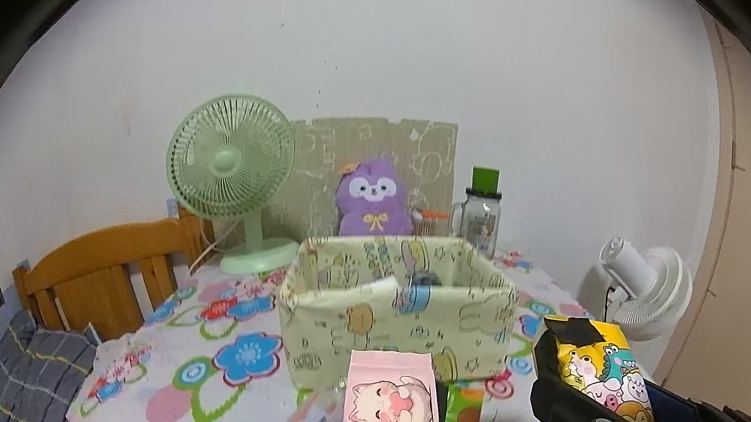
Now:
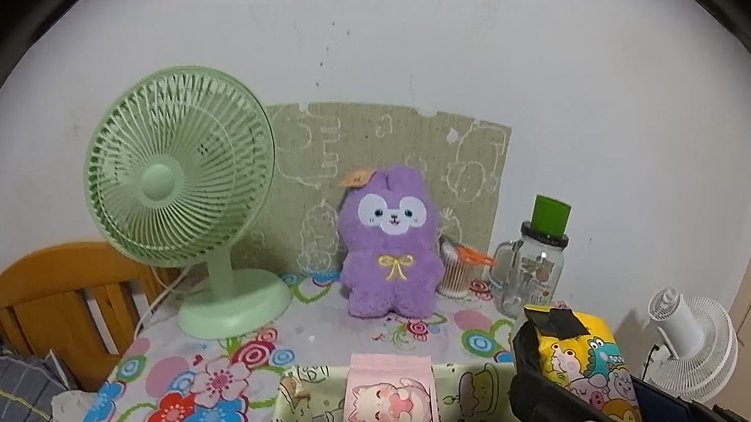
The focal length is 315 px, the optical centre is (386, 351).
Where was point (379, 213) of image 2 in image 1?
[363, 188]
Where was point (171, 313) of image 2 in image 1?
[212, 266]
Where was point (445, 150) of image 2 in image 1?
[410, 145]
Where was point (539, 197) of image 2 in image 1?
[475, 168]
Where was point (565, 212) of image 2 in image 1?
[495, 175]
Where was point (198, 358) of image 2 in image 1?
[238, 282]
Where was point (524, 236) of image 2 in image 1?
[468, 196]
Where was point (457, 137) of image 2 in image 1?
[417, 135]
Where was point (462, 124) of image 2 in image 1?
[420, 126]
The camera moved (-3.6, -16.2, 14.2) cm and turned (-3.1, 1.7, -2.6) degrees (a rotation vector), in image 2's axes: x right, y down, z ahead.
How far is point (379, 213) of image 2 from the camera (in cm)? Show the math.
In image 1: (363, 188)
Lens distortion: too large to triangulate
Estimated depth ~ 37.9 cm
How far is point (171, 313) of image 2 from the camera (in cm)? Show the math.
In image 1: (212, 266)
Lens distortion: too large to triangulate
Estimated depth ~ 39.2 cm
